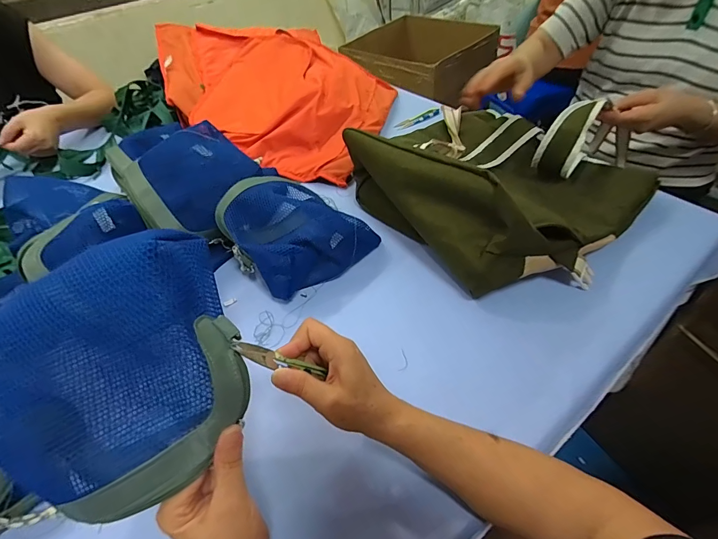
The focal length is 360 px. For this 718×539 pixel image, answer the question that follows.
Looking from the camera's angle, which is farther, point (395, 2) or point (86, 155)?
point (395, 2)

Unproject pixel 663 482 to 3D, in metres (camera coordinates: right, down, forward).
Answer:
(0.670, 0.468, 0.800)

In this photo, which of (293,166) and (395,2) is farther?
(395,2)

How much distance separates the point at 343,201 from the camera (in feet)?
2.187

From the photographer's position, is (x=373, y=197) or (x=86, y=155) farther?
(x=86, y=155)

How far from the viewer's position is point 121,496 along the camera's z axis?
0.818ft

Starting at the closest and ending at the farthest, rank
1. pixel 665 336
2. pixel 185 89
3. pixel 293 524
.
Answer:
pixel 293 524, pixel 665 336, pixel 185 89

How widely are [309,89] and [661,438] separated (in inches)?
42.14

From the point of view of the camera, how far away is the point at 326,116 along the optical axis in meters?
0.766

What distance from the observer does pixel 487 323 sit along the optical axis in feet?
1.609

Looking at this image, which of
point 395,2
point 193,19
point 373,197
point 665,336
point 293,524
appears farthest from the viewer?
point 395,2

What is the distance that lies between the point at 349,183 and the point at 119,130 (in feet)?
2.000

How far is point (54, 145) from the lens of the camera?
801 mm

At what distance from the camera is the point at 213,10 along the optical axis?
1817mm

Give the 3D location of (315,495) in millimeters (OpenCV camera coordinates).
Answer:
(-43, 223, 359)

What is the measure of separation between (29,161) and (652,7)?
4.601 ft

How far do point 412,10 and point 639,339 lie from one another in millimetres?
2138

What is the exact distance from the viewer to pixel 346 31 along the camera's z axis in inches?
89.51

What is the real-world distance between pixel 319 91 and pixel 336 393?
666mm

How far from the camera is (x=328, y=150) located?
2.459ft

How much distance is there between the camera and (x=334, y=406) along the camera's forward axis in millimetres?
293

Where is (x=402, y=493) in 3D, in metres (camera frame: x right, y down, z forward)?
(0.041, 0.216, 0.350)

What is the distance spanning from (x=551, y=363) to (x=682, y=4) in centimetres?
77.6
